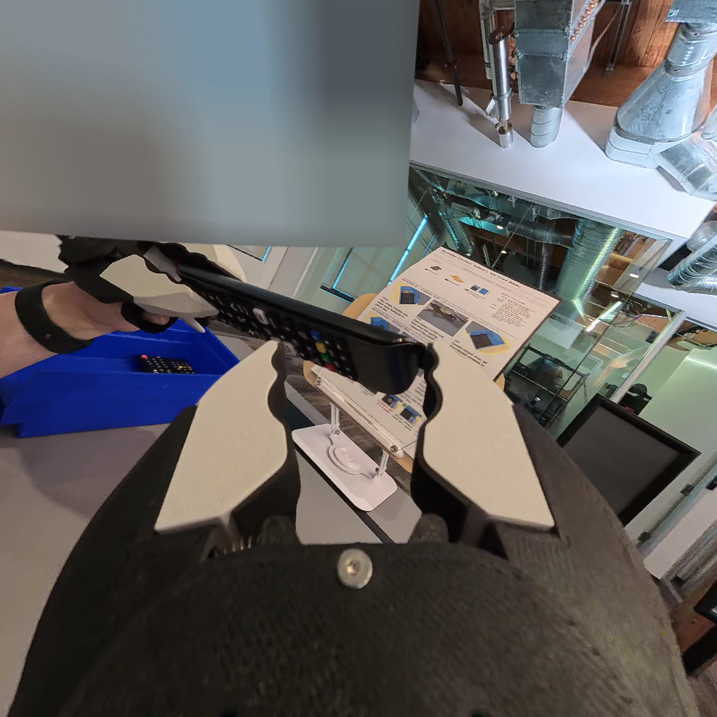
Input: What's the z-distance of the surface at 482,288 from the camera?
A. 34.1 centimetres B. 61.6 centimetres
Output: B
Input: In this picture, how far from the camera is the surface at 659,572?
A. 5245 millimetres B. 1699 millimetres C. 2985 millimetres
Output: C
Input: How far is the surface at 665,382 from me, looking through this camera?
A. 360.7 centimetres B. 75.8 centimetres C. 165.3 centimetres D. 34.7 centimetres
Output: A
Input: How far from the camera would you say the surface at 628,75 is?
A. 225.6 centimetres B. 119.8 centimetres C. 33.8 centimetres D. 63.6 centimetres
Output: A
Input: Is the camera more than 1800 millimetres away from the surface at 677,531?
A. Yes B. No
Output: A
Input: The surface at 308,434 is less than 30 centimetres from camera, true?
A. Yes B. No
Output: B
